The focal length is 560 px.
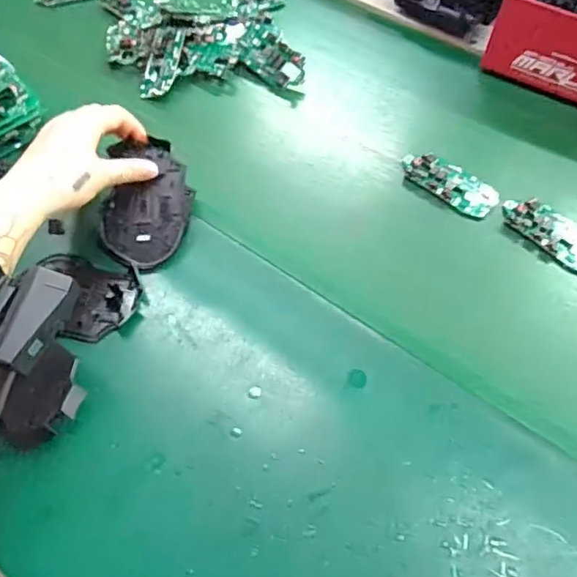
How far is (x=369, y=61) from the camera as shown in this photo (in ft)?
2.198

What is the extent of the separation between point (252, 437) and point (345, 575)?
109 millimetres

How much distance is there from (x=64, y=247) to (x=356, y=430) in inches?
11.88

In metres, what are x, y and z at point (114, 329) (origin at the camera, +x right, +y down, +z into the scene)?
(-0.143, 0.033, 0.458)

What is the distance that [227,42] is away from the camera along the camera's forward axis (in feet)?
2.142

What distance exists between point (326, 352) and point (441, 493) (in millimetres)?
130

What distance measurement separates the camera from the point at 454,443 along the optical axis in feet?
1.383

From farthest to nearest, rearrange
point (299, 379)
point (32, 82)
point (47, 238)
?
point (32, 82), point (47, 238), point (299, 379)

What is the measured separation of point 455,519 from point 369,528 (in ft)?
0.198

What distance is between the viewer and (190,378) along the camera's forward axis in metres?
0.439

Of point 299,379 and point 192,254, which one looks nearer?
point 299,379

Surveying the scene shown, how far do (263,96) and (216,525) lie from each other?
0.460m

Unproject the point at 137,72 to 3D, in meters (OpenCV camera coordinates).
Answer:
(-0.179, -0.255, 0.643)

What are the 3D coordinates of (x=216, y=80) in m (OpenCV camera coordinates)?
(-0.084, -0.242, 0.635)

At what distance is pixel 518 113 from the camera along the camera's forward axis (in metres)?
0.624

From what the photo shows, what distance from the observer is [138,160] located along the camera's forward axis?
478 mm

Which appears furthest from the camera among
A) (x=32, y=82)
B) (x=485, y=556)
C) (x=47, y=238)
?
(x=32, y=82)

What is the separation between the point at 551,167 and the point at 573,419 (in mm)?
277

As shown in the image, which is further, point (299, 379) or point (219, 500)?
point (299, 379)

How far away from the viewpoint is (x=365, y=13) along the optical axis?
72.1cm

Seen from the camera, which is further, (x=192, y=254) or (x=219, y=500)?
(x=192, y=254)

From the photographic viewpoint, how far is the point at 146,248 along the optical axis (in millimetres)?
488

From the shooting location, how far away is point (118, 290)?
18.50 inches
